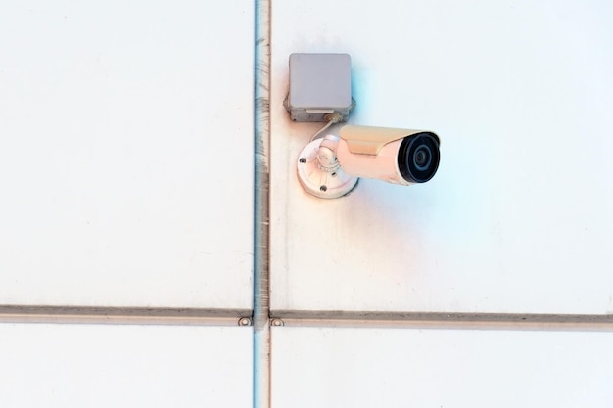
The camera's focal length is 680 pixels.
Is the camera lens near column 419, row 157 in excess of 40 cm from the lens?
Yep
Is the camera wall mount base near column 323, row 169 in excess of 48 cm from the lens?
Yep
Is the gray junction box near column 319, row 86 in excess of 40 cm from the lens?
Yep
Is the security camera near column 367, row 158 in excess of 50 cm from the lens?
Yep
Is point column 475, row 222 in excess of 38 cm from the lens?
Yep
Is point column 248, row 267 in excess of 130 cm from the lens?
Nope
